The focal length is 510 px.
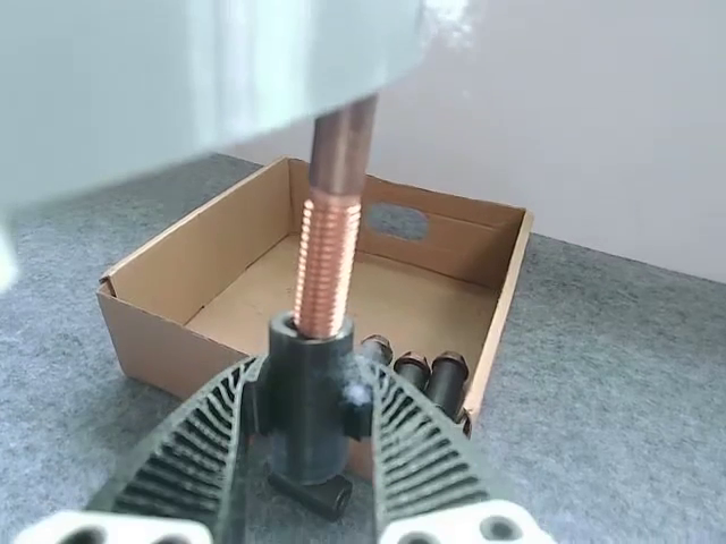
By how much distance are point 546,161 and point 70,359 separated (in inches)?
14.41

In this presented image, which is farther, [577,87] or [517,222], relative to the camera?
[577,87]

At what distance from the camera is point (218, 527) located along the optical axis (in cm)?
7.6

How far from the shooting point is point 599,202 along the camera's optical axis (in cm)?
41.1

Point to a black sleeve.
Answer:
(304, 423)

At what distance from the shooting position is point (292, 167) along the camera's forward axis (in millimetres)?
397

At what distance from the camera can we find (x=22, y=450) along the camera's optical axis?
251 millimetres

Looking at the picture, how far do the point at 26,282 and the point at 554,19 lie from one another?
41.8 cm

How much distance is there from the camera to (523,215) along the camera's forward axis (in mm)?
334

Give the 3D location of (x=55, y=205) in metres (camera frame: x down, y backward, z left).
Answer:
(-0.052, -0.469, 0.272)

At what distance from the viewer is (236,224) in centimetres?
35.3

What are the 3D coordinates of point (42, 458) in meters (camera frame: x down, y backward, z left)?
(0.094, -0.247, 0.150)

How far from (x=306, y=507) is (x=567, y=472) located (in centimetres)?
12.7

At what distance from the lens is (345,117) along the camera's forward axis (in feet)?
0.261

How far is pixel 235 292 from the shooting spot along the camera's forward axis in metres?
0.360

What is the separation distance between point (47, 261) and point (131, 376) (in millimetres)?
162

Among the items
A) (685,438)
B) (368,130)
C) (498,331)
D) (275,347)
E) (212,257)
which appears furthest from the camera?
(212,257)

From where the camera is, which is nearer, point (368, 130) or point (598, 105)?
point (368, 130)
